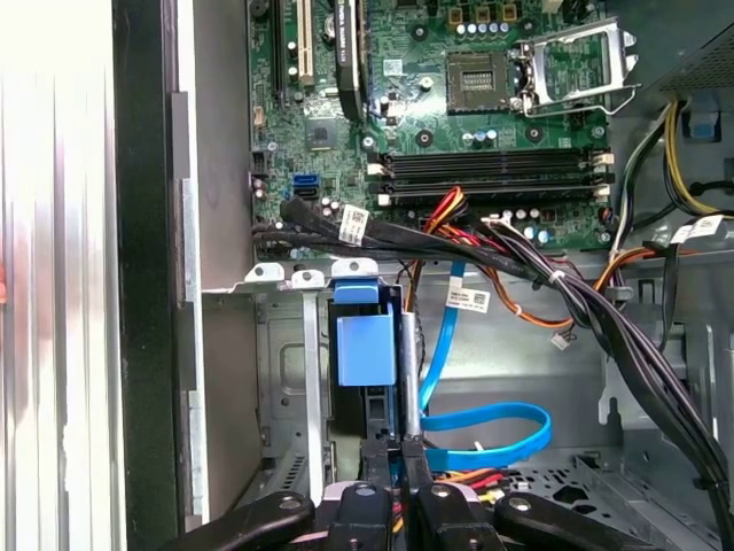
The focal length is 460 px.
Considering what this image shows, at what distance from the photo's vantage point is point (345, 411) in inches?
6.90

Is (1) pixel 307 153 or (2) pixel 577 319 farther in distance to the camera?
(1) pixel 307 153

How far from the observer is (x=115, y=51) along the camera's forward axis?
160mm

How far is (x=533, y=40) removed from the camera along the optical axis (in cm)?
30.5

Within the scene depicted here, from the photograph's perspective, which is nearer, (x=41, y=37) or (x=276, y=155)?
(x=276, y=155)

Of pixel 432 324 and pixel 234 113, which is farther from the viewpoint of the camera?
pixel 432 324

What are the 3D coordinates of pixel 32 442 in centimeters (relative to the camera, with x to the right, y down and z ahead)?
(-24.9, 12.2, 33.8)

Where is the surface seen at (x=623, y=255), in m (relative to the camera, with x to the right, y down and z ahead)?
(0.161, -0.015, 0.282)

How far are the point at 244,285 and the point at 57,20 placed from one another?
12.74 inches

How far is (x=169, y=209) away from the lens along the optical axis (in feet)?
0.522

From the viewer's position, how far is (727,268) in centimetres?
20.4

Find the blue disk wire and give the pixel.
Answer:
[482,419]

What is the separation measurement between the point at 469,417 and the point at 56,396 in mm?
314

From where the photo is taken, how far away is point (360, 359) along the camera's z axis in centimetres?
17.1

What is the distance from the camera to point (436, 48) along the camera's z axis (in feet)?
1.028

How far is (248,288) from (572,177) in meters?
0.234

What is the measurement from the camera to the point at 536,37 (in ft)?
1.013

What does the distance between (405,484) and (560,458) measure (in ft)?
0.787
